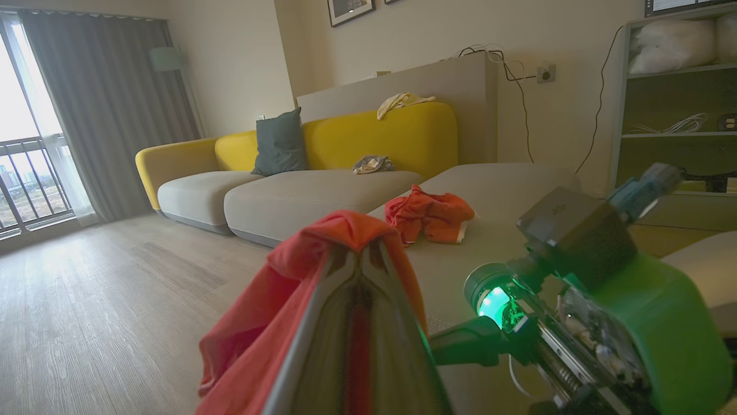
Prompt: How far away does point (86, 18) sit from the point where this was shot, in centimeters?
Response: Point (86, 18) sits about 252.5 centimeters away.

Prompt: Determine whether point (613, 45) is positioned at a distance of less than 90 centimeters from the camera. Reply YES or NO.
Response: NO

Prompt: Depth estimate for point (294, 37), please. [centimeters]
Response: Estimated at 224.6 centimeters.

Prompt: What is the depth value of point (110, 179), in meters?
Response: Estimated at 2.793 meters.

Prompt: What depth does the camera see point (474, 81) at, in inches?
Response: It's 57.1 inches away.

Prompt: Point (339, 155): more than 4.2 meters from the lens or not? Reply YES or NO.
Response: NO

